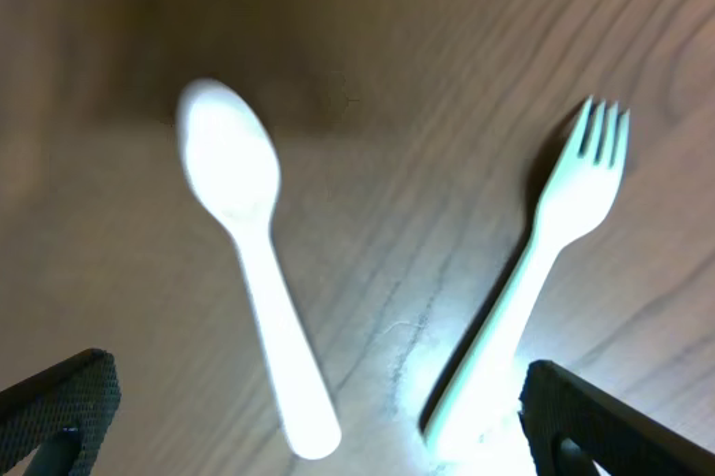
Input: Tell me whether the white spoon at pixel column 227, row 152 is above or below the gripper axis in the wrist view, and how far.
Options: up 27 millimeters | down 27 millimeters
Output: up 27 millimeters
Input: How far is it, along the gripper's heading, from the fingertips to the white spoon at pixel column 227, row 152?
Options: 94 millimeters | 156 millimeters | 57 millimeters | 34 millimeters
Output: 94 millimeters
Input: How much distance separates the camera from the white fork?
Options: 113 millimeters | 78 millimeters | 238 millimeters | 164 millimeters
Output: 164 millimeters
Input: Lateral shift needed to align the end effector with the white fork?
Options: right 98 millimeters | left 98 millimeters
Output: right 98 millimeters
